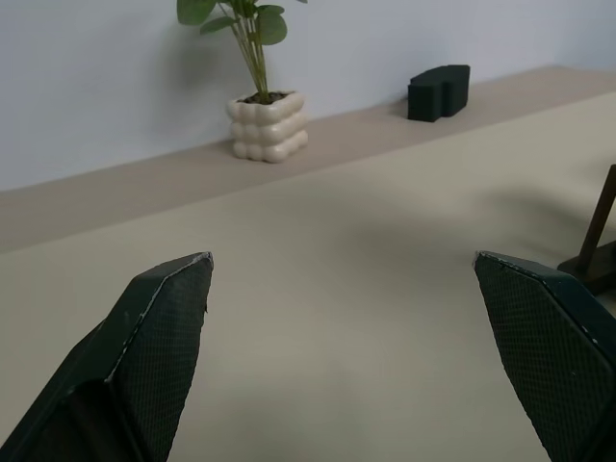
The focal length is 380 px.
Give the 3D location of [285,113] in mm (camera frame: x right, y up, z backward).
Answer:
(-31, 164, -525)

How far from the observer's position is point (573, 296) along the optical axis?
2.68 inches

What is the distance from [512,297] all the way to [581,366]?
0.023 metres

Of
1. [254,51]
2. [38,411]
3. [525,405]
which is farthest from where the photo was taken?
[254,51]

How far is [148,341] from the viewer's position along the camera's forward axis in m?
0.065

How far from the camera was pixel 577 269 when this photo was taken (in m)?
0.252

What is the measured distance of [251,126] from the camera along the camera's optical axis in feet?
1.741

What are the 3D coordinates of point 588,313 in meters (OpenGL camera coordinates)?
(0.048, -0.014, -0.064)

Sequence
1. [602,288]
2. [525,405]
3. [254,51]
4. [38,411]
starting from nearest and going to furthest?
[38,411], [525,405], [602,288], [254,51]

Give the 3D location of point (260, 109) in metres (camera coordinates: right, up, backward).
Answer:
(-0.063, 0.164, -0.511)

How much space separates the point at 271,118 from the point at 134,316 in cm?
47.8

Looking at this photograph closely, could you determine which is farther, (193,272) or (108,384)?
(193,272)

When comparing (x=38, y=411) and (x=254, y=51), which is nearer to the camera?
(x=38, y=411)

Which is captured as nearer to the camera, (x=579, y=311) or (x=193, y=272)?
(x=579, y=311)

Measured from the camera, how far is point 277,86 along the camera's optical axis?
63.3cm

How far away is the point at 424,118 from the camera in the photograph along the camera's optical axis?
621 mm

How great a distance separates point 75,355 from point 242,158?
0.529m

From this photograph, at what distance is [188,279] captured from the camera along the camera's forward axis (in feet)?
0.279

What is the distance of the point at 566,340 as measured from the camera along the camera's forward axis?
6.5 cm

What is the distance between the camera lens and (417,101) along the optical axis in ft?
2.021

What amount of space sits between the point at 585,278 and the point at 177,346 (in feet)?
0.869

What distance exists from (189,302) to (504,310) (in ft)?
0.235
